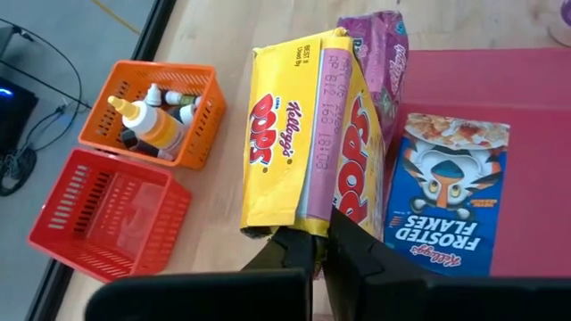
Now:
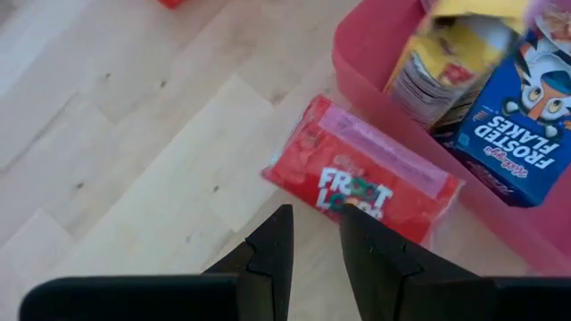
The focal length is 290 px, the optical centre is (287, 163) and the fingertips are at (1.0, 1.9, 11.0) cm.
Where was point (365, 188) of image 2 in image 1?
out of view
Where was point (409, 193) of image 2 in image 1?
out of view
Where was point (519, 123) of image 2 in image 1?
[432, 215]
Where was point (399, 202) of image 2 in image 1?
out of view
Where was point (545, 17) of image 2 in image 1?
[413, 124]
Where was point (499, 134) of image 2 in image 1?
[419, 231]
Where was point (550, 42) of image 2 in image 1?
[425, 141]
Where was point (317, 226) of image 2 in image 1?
out of view
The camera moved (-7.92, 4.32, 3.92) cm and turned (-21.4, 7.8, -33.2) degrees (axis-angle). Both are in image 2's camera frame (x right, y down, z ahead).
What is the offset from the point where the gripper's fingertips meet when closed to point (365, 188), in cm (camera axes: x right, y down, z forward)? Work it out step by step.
Match in image 1: out of view, so can't triangulate
Depth by eye ≈ 11.1 cm
Right of the camera = (x − centre x) × depth / focal length = (365 − 287) × 11.1 / 290 = 3.0 cm
Down from the camera = (y − centre y) × depth / focal length = (188 − 163) × 11.1 / 290 = 1.0 cm
From the fingertips = (right, down, depth) − fingertips = (3.0, 1.0, 11.1) − (1.0, 1.9, 11.0) = (2.0, -0.9, 0.1) cm
Is that point where the fingertips would close? yes
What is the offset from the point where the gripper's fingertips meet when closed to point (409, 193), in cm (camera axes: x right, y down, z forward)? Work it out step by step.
Match in image 1: out of view, so can't triangulate
Depth by eye ≈ 11.0 cm
Right of the camera = (x − centre x) × depth / focal length = (409 − 287) × 11.0 / 290 = 4.6 cm
Down from the camera = (y − centre y) × depth / focal length = (193 − 163) × 11.0 / 290 = 1.1 cm
From the fingertips = (right, down, depth) − fingertips = (4.6, 1.1, 11.0) − (1.0, 1.9, 11.0) = (3.6, -0.8, 0.0) cm
Is that point where the fingertips would close? maybe
